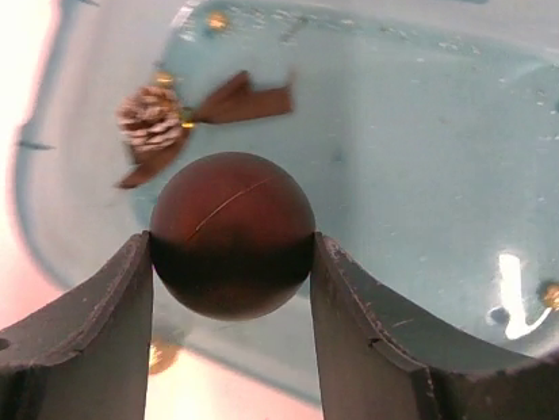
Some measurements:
1. I want to know how far the teal tub at 436,168 is from the camera. In cm, please. Just the number.
33.4
2. I want to know how far the spot at pixel 351,313 is from the camera. In cm, please. Just the number.
9.3
3. I want to know how far the spot at pixel 176,179 is from the camera. In cm, please. Just the number.
14.3
4. I want to know how far the spot at pixel 106,415 is from the camera. In cm, please. Just the number.
8.5
5. I want to know how far the spot at pixel 376,329 is from the camera. In cm, please. Just the number.
8.5
6. I want to know how far the spot at pixel 318,300 is from the camera. In cm, please. Just the number.
12.8
